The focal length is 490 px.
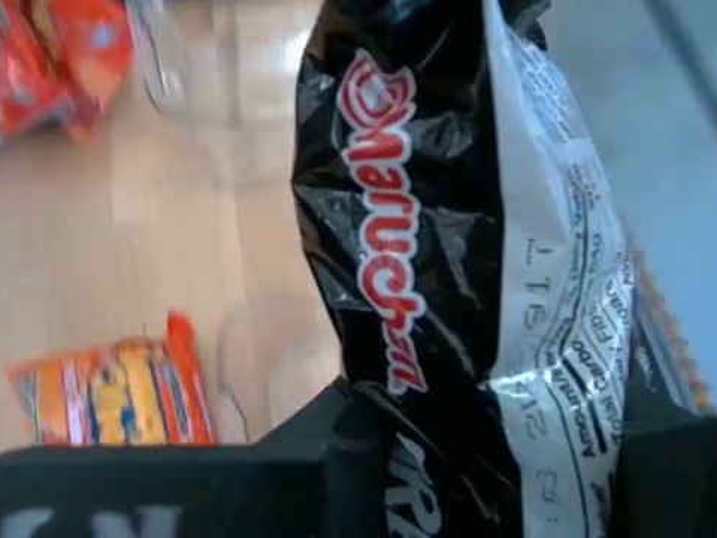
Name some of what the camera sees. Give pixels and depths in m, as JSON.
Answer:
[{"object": "packet", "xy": [432, 224], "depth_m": 0.069}]

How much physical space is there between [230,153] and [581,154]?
391mm

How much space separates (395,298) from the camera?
0.071 metres

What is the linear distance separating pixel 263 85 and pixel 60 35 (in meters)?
0.154

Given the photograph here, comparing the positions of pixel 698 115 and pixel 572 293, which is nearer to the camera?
pixel 572 293

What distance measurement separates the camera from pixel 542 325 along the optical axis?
0.212 ft

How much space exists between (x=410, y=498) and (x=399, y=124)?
0.189 ft

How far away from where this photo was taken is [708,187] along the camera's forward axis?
1194mm

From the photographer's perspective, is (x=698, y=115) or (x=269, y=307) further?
(x=698, y=115)

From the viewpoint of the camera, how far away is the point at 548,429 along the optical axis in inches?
2.42

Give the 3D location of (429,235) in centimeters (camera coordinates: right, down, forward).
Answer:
(1.0, -0.5, 6.9)

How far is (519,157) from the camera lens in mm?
64

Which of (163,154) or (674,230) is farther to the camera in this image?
(674,230)

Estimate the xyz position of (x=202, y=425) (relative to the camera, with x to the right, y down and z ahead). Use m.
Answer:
(-0.098, 0.099, 0.317)

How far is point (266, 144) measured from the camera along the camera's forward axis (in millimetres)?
433

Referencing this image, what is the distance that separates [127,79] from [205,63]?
0.068 meters

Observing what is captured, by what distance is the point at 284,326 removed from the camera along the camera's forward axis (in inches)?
14.81

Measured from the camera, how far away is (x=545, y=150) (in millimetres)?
67
